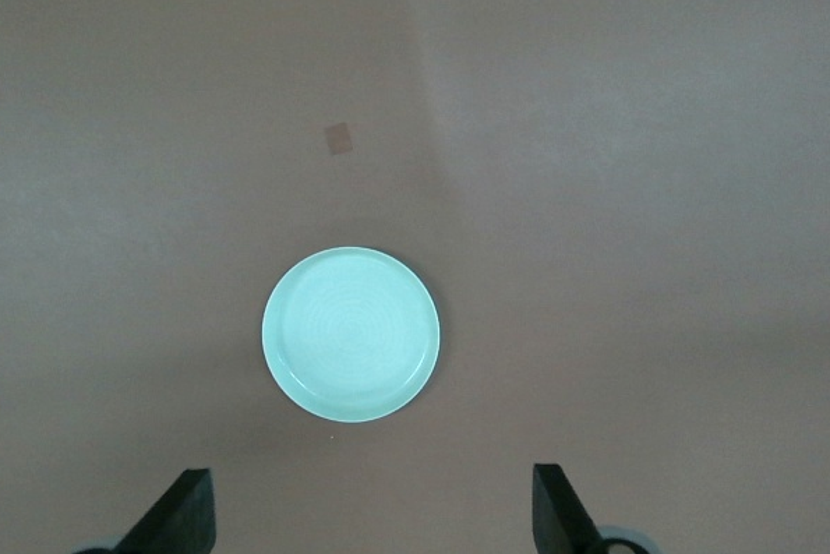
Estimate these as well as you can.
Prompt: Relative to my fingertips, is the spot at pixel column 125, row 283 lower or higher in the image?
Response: higher

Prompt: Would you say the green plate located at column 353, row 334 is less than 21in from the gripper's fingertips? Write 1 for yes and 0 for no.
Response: 1

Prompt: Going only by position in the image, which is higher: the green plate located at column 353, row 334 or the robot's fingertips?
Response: the green plate located at column 353, row 334

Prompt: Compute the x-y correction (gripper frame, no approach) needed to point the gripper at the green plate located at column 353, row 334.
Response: left: 2.0in / down: 1.5in

